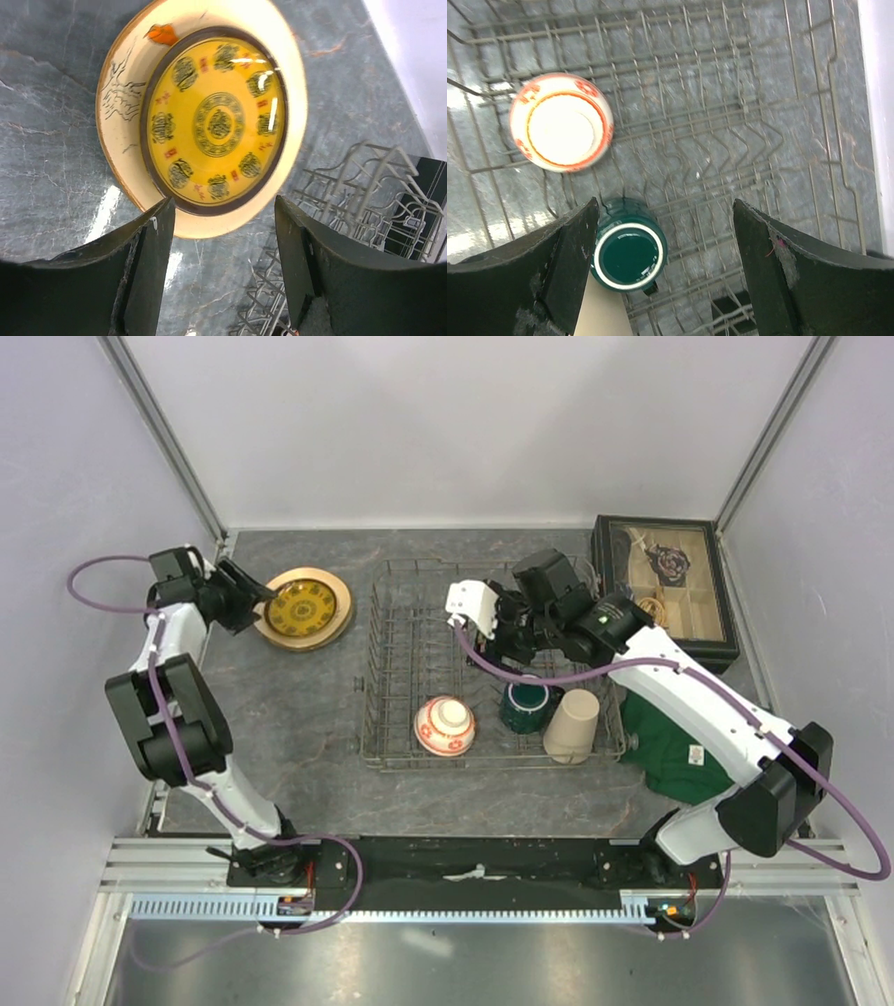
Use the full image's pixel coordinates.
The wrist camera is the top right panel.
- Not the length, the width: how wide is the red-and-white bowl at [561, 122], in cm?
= 10.7
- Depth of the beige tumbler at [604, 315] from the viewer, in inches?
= 10.4
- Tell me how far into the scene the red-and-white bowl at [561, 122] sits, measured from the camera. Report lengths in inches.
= 10.4
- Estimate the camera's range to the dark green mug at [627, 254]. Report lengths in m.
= 0.275
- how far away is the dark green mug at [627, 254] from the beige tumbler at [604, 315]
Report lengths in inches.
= 2.4
